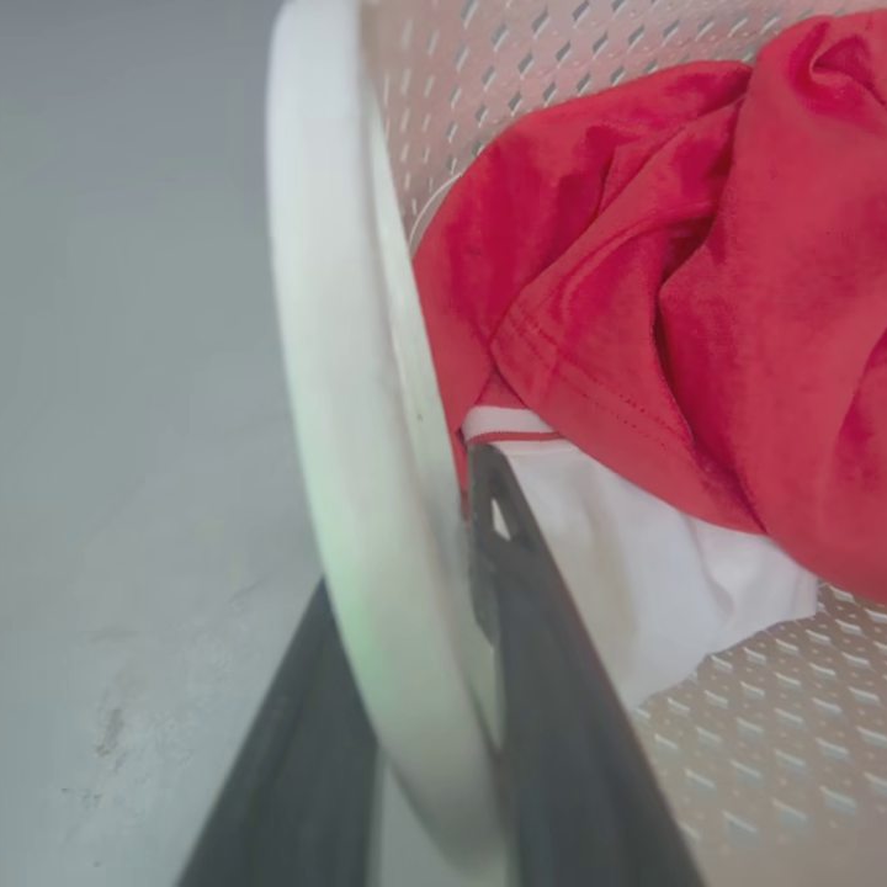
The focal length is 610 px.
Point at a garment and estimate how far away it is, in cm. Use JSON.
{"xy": [726, 281], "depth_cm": 16.3}
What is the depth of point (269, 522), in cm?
20.4
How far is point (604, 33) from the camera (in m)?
0.188
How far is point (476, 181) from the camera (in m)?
0.195
